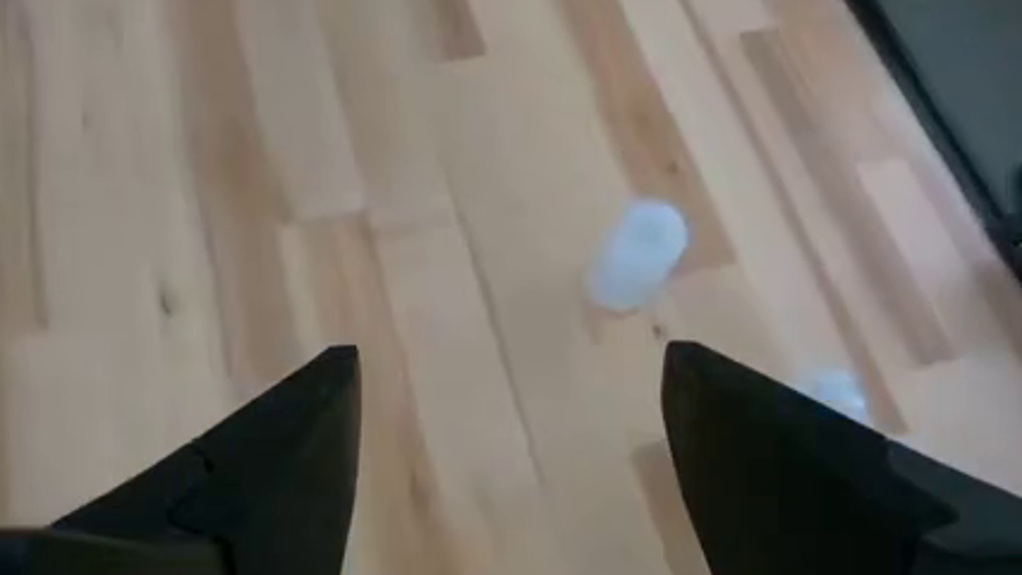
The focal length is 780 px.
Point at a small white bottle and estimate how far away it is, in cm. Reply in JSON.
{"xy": [649, 240], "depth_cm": 32.8}
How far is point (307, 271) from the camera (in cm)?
37.6
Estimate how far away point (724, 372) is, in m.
0.094
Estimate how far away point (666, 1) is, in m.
0.469
